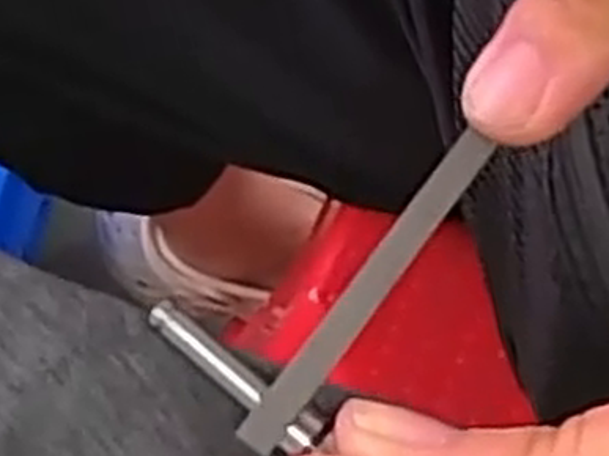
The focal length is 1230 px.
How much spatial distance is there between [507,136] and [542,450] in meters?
0.046

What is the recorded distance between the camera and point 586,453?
0.143m

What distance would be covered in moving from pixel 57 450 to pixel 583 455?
0.214 ft

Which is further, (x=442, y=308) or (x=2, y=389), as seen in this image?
(x=442, y=308)

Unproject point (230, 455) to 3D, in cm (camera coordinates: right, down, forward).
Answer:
(-1.0, 3.0, 16.1)

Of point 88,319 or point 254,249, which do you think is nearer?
point 88,319

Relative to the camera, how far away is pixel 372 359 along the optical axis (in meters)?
0.478

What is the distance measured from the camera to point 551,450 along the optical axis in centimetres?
14.5

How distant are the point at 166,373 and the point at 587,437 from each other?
0.177 ft

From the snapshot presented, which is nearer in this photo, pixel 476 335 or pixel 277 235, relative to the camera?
pixel 476 335

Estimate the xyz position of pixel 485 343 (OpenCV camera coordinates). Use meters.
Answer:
(0.071, 0.045, 0.488)

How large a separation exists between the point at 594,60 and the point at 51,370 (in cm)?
8.3

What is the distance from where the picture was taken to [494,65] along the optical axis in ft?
0.566

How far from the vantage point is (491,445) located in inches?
5.86

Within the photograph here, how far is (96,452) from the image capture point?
158 millimetres

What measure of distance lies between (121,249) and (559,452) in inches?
25.68

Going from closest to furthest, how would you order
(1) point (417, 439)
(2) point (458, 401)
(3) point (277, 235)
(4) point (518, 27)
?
(1) point (417, 439)
(4) point (518, 27)
(2) point (458, 401)
(3) point (277, 235)

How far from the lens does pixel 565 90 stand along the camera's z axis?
0.168 meters

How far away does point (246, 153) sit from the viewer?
47.0cm

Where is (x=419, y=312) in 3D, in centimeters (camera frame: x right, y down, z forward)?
(4.5, 3.3, 48.7)

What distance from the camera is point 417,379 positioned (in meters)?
0.479

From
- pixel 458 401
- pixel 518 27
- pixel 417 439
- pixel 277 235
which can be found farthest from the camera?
pixel 277 235

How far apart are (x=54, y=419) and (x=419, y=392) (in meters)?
0.331
